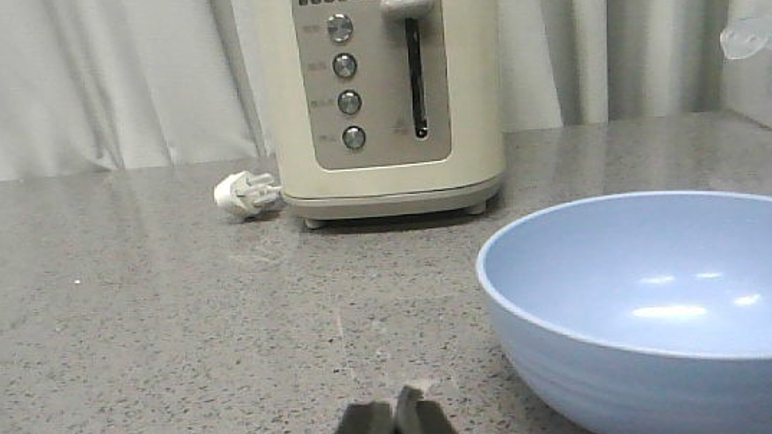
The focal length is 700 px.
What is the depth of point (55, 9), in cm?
64.5
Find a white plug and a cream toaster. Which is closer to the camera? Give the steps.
White plug: pixel (247, 191), depth ≈ 49.2 cm
Cream toaster: pixel (383, 89), depth ≈ 40.8 cm
Depths: 40.8 < 49.2
Closer to the camera: cream toaster
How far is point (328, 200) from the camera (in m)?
0.44
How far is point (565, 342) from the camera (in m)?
0.20
